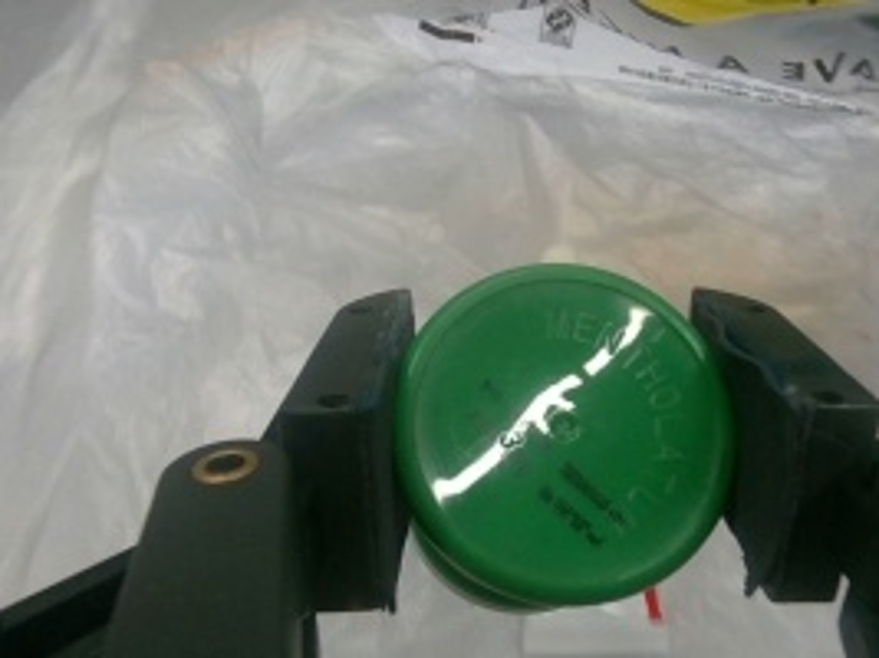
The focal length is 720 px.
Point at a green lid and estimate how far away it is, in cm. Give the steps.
Position in the image: (564, 416)
Edges: (566, 268), (566, 603)
Apparent size = 603 − 268 = 335 px
Actual size ≈ 3.6 cm
Depth = focal length × actual size ÷ apparent size = 720 × 3.6 ÷ 335 = 7.7 cm
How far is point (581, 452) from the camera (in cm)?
7.6
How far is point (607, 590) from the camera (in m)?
0.07
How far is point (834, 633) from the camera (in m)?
0.17
